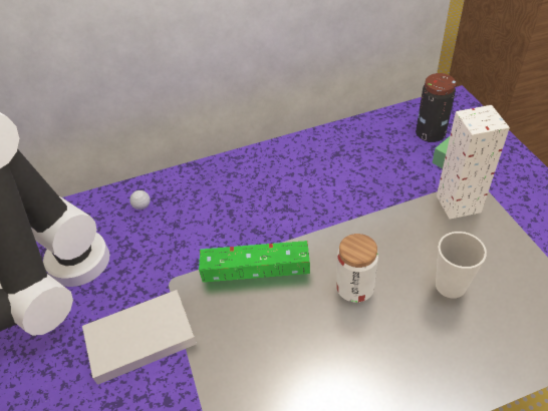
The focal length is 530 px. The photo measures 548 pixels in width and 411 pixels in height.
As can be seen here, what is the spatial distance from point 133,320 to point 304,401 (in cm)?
31.3

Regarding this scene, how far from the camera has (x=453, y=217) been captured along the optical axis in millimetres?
1011

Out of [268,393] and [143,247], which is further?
[143,247]

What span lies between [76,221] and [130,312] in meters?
0.179

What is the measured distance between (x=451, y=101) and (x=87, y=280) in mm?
799

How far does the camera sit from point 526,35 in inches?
59.12

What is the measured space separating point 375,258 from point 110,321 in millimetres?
452

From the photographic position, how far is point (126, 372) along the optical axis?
0.846 m

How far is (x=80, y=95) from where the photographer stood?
112.7 centimetres

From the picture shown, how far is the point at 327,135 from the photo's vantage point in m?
1.209

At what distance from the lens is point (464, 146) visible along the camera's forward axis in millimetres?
895

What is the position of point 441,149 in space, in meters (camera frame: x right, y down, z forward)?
(0.346, -0.115, 1.086)

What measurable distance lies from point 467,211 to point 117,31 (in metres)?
0.769

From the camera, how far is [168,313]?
88.8 centimetres

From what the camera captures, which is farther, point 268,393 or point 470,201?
point 470,201

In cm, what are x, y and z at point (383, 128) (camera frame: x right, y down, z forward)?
(25.3, -17.7, 121.2)

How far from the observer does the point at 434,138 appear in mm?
1153

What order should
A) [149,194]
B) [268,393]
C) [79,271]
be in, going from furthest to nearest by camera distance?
[149,194] > [79,271] > [268,393]

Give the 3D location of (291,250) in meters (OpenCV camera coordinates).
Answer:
(0.032, 0.080, 0.943)

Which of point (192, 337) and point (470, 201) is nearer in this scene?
point (192, 337)

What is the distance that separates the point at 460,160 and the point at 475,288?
0.735ft

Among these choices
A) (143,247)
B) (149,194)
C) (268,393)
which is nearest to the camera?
(268,393)

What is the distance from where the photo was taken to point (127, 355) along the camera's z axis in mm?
841
